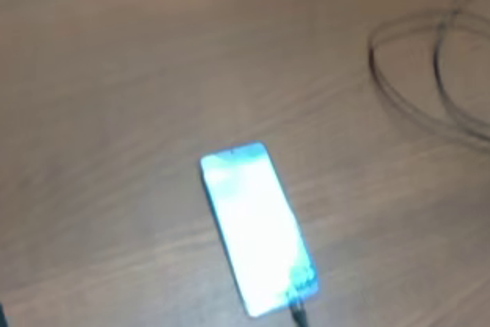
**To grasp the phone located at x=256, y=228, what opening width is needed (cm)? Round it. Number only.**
7

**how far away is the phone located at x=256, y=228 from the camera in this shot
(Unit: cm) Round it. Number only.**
51

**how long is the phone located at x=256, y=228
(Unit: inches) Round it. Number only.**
7

